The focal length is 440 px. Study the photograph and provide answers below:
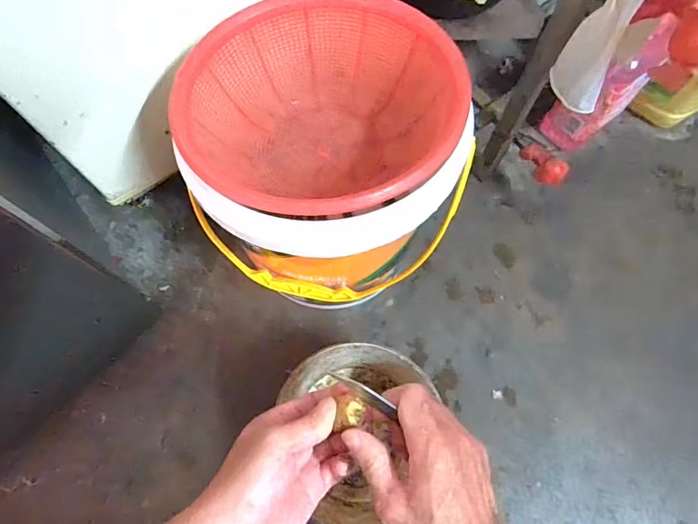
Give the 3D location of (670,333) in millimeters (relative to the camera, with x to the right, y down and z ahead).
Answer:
(498, 109, 732)

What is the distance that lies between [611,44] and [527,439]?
0.53m

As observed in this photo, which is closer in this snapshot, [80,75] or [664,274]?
[80,75]

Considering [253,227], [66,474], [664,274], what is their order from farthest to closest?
1. [664,274]
2. [66,474]
3. [253,227]

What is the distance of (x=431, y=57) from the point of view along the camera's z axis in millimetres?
483

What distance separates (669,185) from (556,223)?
23.8cm

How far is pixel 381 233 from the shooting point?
48.3 cm

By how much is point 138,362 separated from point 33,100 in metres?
0.41

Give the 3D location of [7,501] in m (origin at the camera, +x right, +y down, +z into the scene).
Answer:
(-0.501, 0.349, 0.631)

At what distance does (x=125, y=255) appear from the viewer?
77.7 cm

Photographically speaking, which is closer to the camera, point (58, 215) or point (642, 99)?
point (58, 215)

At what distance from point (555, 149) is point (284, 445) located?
2.536 ft

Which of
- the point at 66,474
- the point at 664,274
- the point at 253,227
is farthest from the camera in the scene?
the point at 664,274

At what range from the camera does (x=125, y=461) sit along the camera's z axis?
66.0cm

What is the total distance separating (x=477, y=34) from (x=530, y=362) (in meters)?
0.57

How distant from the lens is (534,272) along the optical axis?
0.77 m

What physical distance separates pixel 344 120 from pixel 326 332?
33.7 cm

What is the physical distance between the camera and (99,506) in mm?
637

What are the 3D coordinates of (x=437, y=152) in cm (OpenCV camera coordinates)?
(8.0, -10.1, 40.6)

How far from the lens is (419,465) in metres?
0.31

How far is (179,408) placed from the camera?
27.32 inches

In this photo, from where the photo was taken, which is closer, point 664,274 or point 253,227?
point 253,227

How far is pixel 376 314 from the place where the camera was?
2.395 feet
